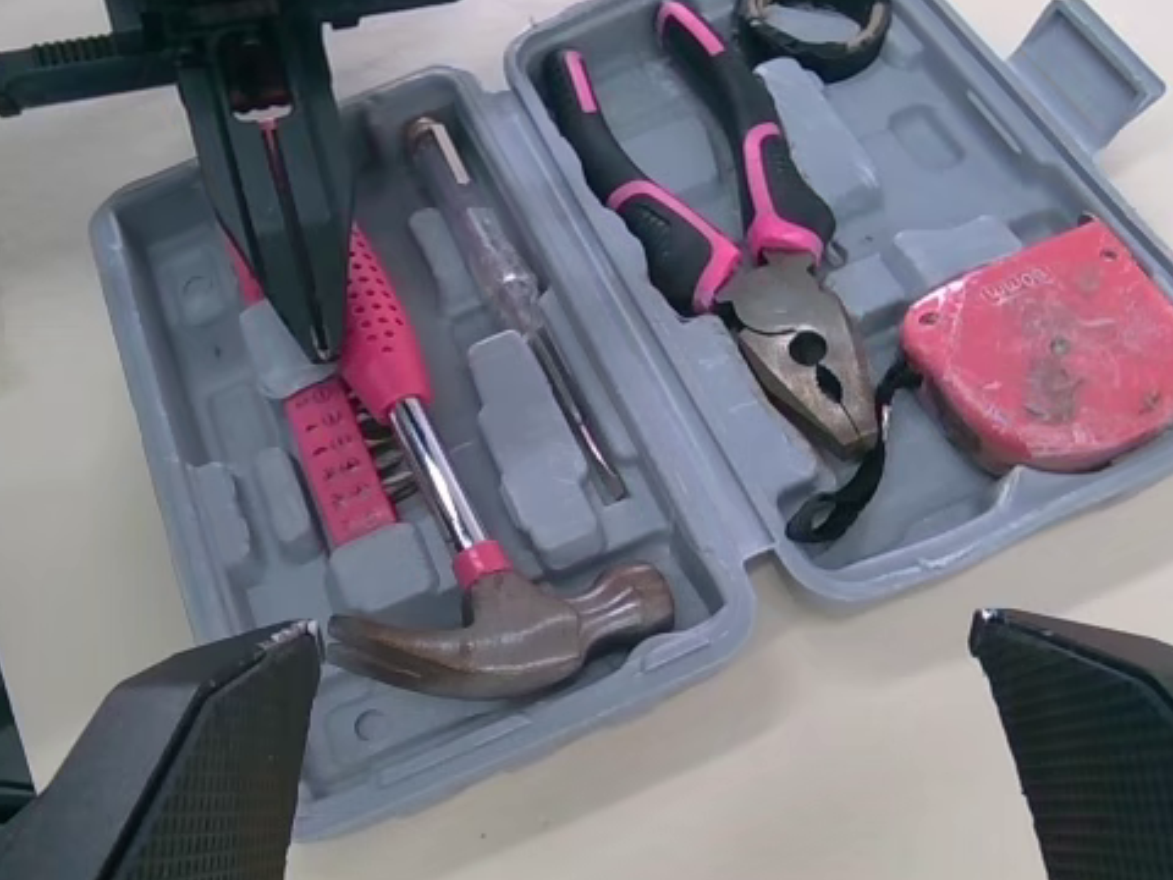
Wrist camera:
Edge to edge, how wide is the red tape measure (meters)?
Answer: It measures about 0.062 m.
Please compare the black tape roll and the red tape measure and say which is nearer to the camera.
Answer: Closer: the red tape measure
